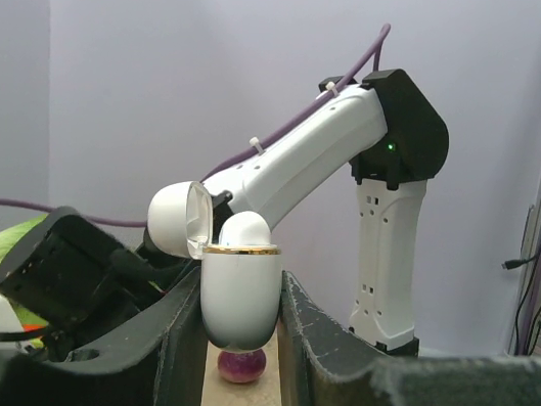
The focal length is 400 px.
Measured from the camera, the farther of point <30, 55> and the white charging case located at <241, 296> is point <30, 55>.
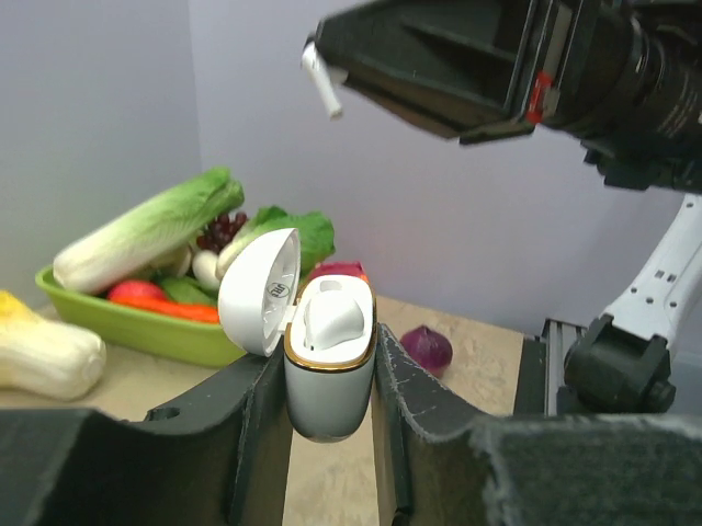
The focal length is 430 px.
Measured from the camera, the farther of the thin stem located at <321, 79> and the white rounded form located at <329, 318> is the thin stem.
